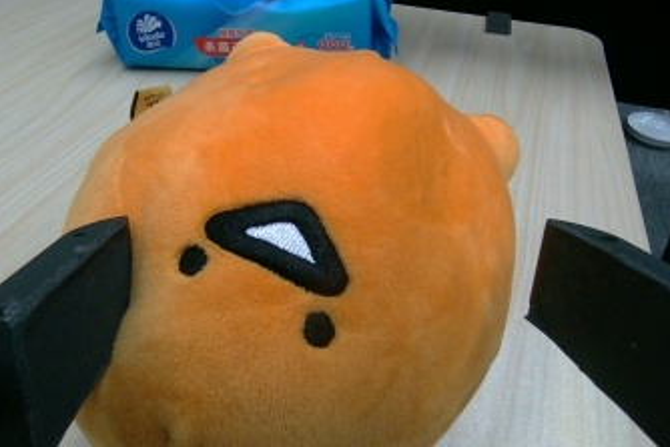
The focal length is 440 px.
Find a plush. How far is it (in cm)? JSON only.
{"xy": [321, 167], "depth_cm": 7.9}
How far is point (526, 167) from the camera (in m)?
0.246
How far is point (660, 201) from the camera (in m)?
1.138
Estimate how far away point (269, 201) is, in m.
0.080
